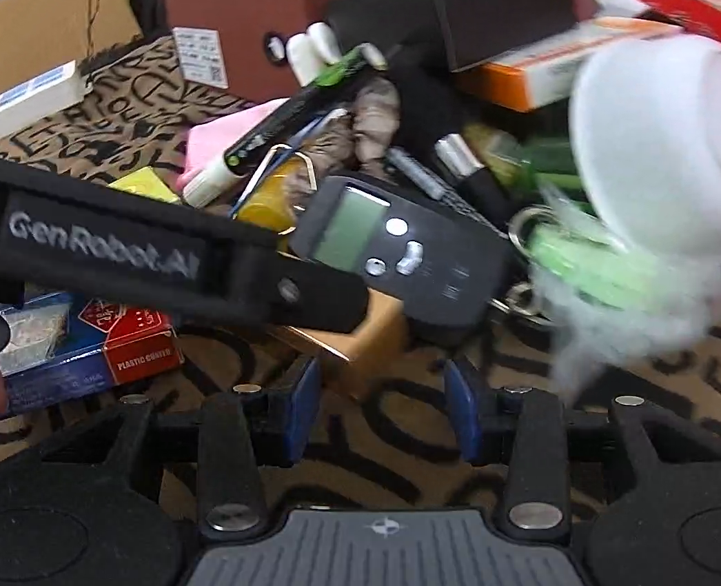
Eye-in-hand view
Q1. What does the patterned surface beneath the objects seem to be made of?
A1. It seems to be made of brown fabric with black lettering printed on it.

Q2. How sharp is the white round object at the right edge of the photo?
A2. Somewhat blurry

Q3. Find the distance between the meter @ (399,252) and the camera. Answer in a sentence.
A3. By my estimate, the meter @ (399,252) is 0.188 metres from the camera.

Q4. the depth at the surface at (43,575)? Answer in a sentence.
A4. The camera sees the surface at (43,575) at a depth of 0.043 metres.

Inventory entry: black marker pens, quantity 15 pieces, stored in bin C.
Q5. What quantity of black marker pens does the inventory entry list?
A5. 15 pieces

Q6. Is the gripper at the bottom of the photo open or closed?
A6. The gripper is open, with a gap between its two jaws.

Q7. What depth would a depth sensor at the camera report for the spot @ (89,349)? Answer in a sentence.
A7. Along the camera's viewing axis, the spot @ (89,349) is 0.168 metres out.

